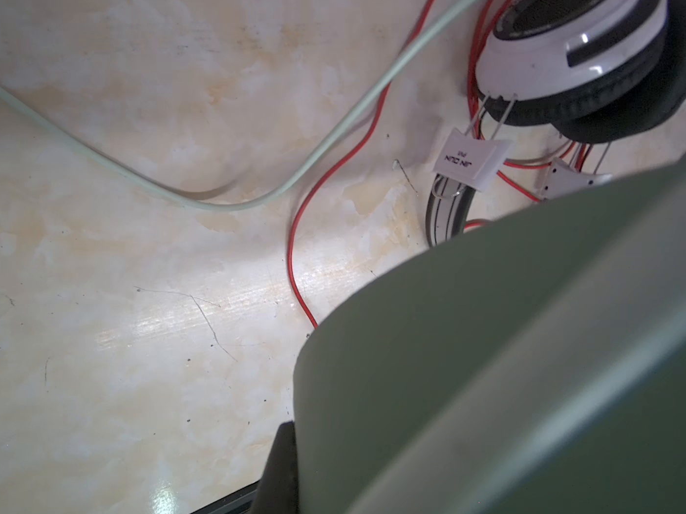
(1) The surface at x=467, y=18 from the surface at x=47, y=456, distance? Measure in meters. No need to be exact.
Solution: 0.41 meters
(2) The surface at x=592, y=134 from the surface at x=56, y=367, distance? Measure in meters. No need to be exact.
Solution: 0.42 meters
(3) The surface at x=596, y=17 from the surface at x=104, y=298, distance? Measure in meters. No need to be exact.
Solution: 0.32 meters
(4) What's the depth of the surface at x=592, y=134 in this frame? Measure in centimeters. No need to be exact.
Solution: 29 centimeters
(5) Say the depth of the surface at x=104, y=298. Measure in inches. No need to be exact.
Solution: 7 inches
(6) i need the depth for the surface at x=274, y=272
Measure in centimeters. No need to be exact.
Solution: 23 centimeters
